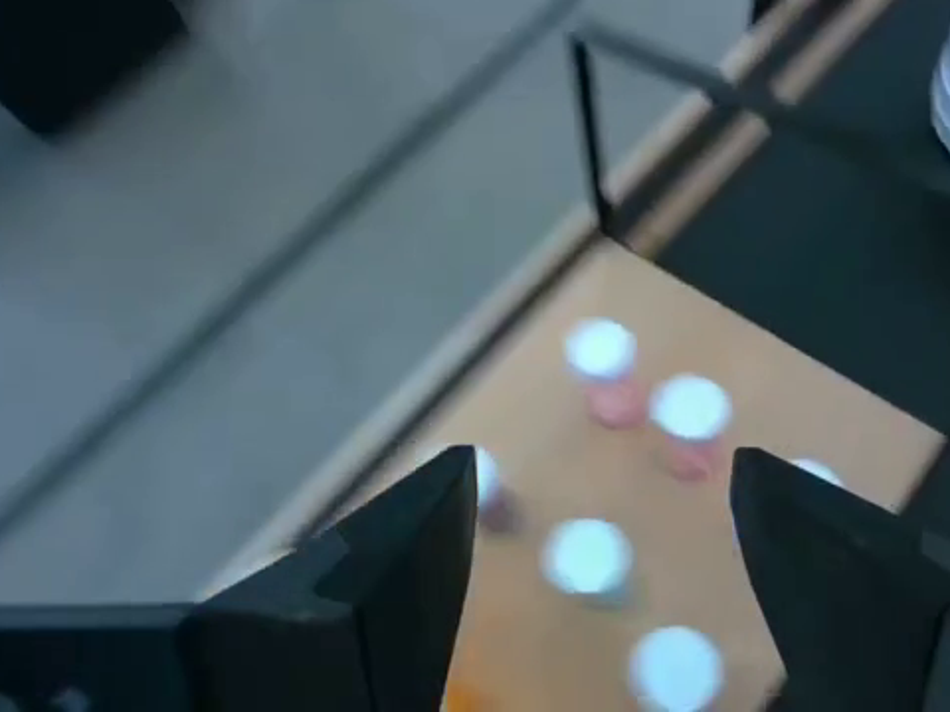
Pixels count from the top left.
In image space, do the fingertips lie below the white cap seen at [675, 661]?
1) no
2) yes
1
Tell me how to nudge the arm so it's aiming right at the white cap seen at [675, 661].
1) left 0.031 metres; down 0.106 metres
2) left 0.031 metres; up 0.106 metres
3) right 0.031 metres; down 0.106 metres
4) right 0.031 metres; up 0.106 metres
3
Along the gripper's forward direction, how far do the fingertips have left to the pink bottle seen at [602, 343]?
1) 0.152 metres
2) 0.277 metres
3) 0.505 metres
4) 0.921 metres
1
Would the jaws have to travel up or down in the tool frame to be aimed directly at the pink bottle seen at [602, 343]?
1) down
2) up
1
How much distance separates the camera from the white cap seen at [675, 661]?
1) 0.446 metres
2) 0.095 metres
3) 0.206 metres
3
